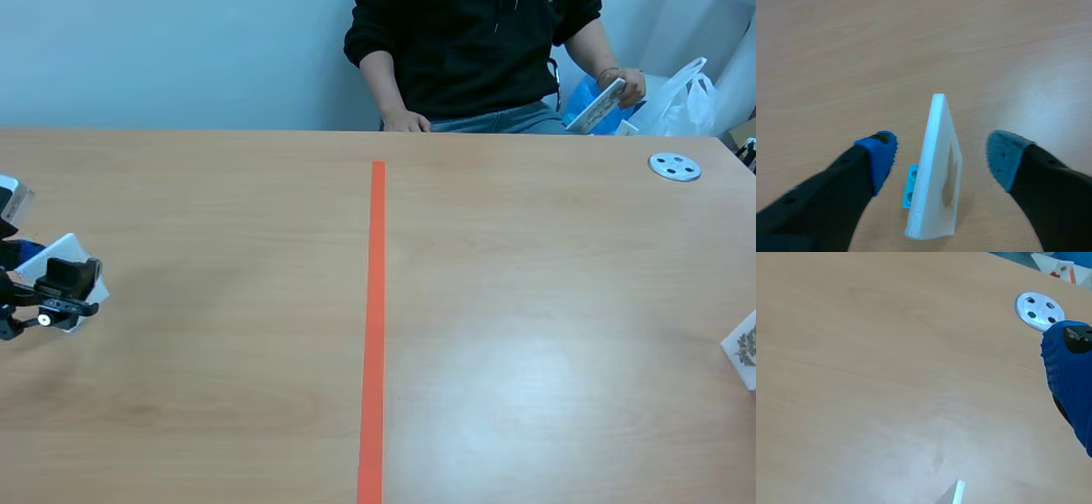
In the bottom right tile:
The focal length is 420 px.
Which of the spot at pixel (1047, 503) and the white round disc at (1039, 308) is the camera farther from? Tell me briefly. I think the white round disc at (1039, 308).
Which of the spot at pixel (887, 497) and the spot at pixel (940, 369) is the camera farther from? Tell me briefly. I think the spot at pixel (940, 369).
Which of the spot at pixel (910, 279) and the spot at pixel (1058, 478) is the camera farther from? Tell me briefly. I think the spot at pixel (910, 279).
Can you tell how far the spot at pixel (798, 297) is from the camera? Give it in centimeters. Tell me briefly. 49 centimetres or so.
